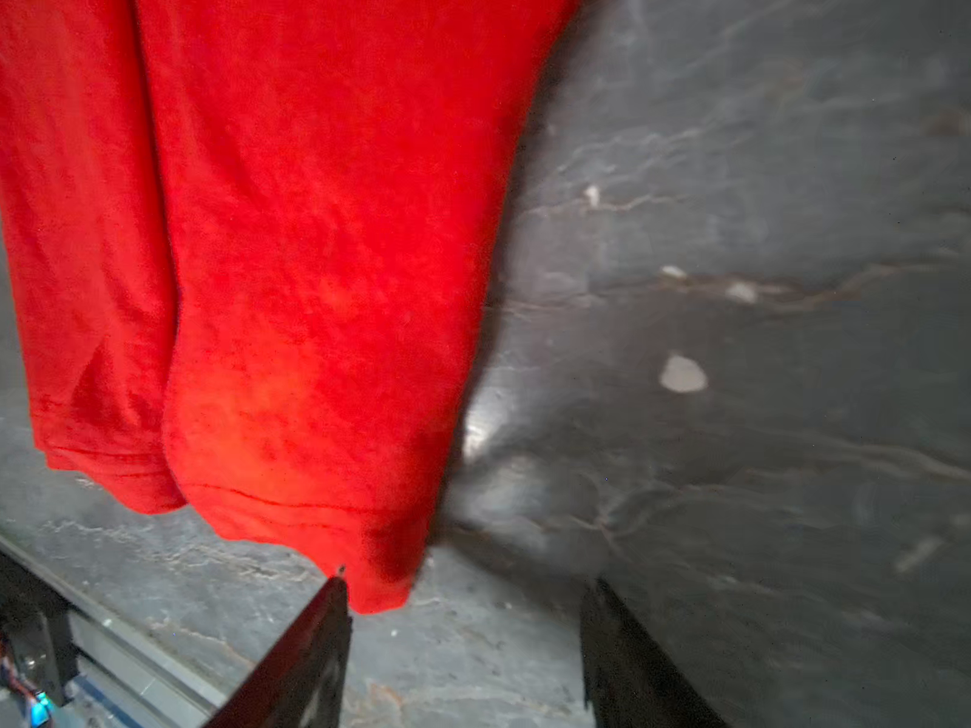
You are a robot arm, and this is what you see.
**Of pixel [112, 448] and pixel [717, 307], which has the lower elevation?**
pixel [717, 307]

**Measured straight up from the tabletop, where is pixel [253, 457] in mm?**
16 millimetres

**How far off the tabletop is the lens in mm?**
88 millimetres

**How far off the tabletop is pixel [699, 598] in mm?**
0 millimetres

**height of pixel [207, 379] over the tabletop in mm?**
16 millimetres

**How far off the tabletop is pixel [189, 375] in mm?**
17 millimetres

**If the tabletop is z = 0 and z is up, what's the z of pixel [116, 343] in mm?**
16 millimetres

